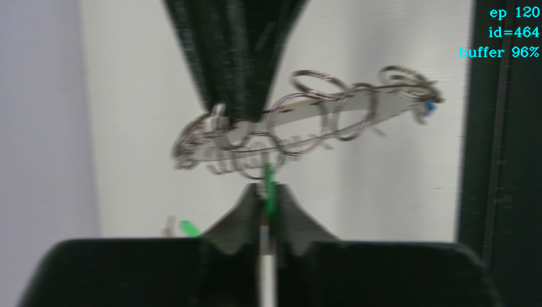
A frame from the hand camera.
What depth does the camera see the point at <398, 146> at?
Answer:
35.4 centimeters
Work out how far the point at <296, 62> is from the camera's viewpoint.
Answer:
39.9 centimeters
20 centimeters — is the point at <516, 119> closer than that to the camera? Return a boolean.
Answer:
False
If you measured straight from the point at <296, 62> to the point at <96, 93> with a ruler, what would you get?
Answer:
46.2 centimeters
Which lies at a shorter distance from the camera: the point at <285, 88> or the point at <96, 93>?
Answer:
The point at <285, 88>
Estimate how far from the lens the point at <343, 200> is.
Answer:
39.2 centimeters
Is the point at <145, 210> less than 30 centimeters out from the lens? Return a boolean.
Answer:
False
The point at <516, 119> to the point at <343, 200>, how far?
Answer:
21.7 centimeters
